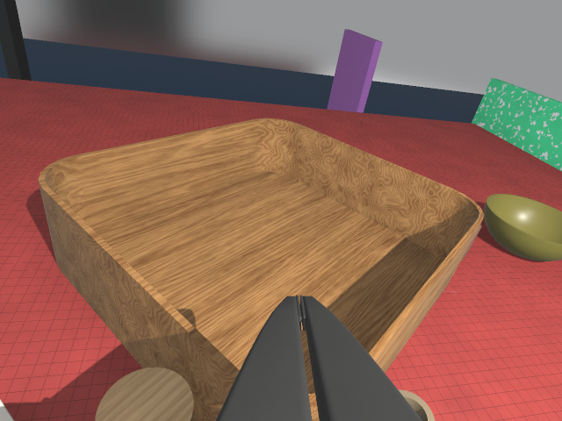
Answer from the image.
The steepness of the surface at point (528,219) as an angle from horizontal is 56 degrees.
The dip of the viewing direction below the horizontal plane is 32 degrees.
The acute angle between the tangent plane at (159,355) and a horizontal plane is 90 degrees.
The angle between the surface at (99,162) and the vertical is 0 degrees.
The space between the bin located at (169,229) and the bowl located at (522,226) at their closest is 7.7 cm.
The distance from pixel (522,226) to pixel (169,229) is 45.2 cm.
